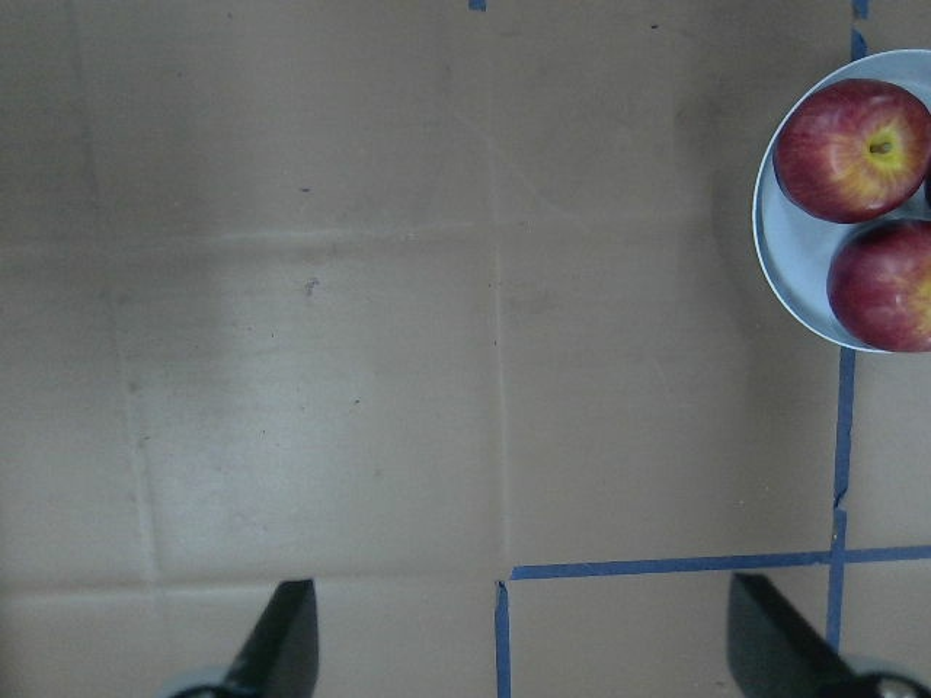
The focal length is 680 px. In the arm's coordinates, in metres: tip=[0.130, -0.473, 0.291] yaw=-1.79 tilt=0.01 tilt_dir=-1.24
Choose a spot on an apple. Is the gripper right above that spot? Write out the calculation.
Apple: pixel (851, 156)
Where the gripper would land: (487, 393)
Gap right in the image ≈ 0.195 m
Gap up in the image ≈ 0.137 m
Image right, in the arm's axes = (cos(yaw), sin(yaw)) = (cos(-1.79), sin(-1.79)) = (-0.217, -0.976)
Image up, in the arm's axes = (-sin(yaw), cos(yaw)) = (0.976, -0.217)
Move = gap right · image right + gap up · image up = 0.195 · (-0.217, -0.976) + 0.137 · (0.976, -0.217) = (0.091, -0.220) m
New position = tip + move = (0.130, -0.473) + (0.091, -0.220) = (0.221, -0.693) m
Length of the move = √(0.091² + (-0.220)²) = 0.238 m
Lined up (within 0.02 m)? 0.238 ≥ 0.02, so no
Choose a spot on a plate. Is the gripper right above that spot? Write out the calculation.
Plate: pixel (796, 243)
Where the gripper would land: (487, 393)
Gap right in the image ≈ 0.200 m
Gap up in the image ≈ 0.095 m
Image right, in the arm's axes = (cos(yaw), sin(yaw)) = (cos(-1.79), sin(-1.79)) = (-0.217, -0.976)
Image up, in the arm's axes = (-sin(yaw), cos(yaw)) = (0.976, -0.217)
Move = gap right · image right + gap up · image up = 0.200 · (-0.217, -0.976) + 0.095 · (0.976, -0.217) = (0.049, -0.216) m
New position = tip + move = (0.130, -0.473) + (0.049, -0.216) = (0.179, -0.689) m
Length of the move = √(0.049² + (-0.216)²) = 0.221 m
Lined up (within 0.02 m)? 0.221 ≥ 0.02, so no
